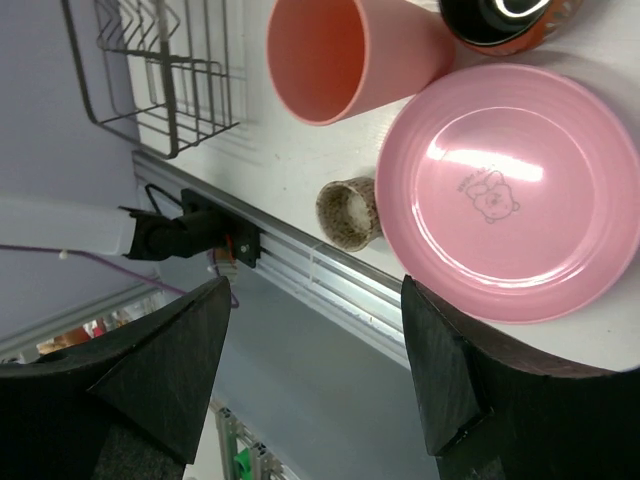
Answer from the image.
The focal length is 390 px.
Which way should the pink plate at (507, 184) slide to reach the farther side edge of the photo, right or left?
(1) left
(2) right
1

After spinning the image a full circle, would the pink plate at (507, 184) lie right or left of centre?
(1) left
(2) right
2

